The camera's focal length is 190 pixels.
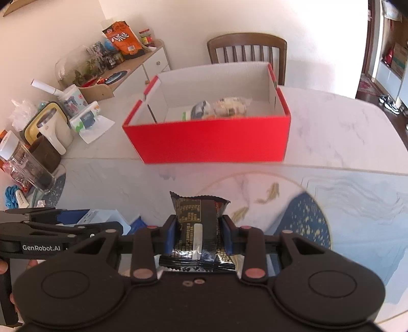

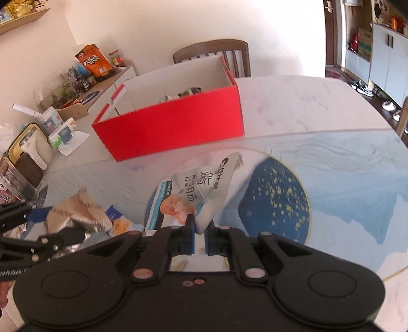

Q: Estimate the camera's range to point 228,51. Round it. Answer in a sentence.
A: In camera coordinates, point 228,51 has a depth of 96 cm.
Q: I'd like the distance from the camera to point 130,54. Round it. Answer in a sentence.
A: Point 130,54 sits 100 cm from the camera.
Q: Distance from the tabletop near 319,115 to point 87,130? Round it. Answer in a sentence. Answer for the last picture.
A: A straight line from point 87,130 to the tabletop near 319,115 would be 69 cm long.
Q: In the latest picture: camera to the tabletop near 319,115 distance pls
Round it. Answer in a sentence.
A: From where the picture was taken, the tabletop near 319,115 is about 34 cm away.
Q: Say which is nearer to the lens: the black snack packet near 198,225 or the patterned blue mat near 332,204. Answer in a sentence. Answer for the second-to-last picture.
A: Comparing the black snack packet near 198,225 and the patterned blue mat near 332,204, the smaller distance from the camera belongs to the black snack packet.
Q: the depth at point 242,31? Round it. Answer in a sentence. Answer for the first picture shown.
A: The z-distance from the camera to point 242,31 is 83 cm.
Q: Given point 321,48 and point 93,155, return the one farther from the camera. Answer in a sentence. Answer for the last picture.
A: Of point 321,48 and point 93,155, the one sitting further away is point 321,48.
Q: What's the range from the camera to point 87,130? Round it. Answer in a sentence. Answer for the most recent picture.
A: The distance between the lens and point 87,130 is 56 cm.
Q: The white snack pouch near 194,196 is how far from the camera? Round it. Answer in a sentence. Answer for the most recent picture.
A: The white snack pouch near 194,196 sits 15 cm from the camera.
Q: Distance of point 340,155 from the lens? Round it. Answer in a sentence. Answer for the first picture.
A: Seen from the camera, point 340,155 lies at a depth of 31 cm.
